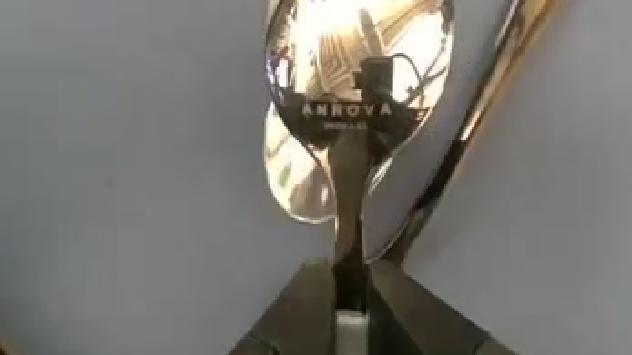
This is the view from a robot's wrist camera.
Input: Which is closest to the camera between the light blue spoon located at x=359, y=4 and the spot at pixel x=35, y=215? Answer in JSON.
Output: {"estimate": "light blue spoon located at x=359, y=4"}
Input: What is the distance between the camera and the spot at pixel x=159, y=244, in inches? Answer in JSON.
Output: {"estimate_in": 6.1}
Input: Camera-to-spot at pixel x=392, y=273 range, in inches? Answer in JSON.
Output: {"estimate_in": 3.9}
